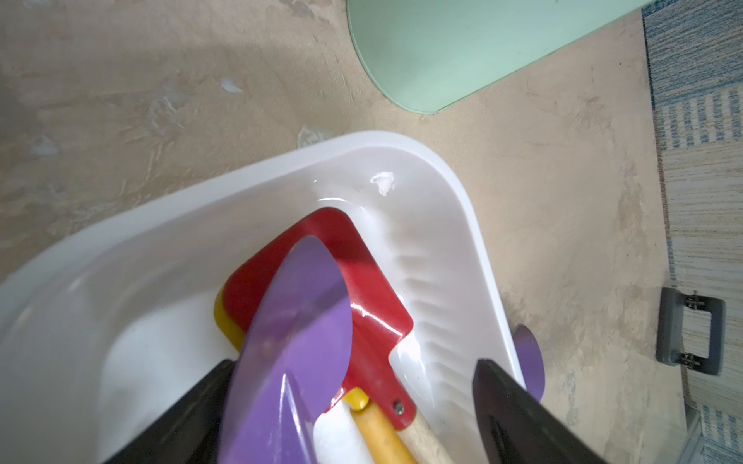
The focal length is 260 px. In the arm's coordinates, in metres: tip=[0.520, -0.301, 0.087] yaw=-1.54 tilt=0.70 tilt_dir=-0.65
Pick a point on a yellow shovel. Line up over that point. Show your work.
Yellow shovel: pixel (225, 321)
Where the gripper would land: (310, 324)
Gap right in the picture: about -0.044 m
Gap up in the picture: about 0.013 m
Picture right, in the arm's axes = (cos(yaw), sin(yaw)) = (cos(-1.54), sin(-1.54)) = (0.031, -1.000)
Picture up, in the arm's axes = (-sin(yaw), cos(yaw)) = (1.000, 0.031)
Move = gap right * picture right + gap up * picture up = -0.044 * (0.031, -1.000) + 0.013 * (1.000, 0.031) = (0.012, 0.044) m
New position = tip + move = (0.520, -0.301) + (0.012, 0.044) = (0.532, -0.257) m
Distance to move = sqrt(0.012^2 + 0.044^2) = 0.046 m
Lined up before the move (within 0.02 m)? 0.046 >= 0.02, so no
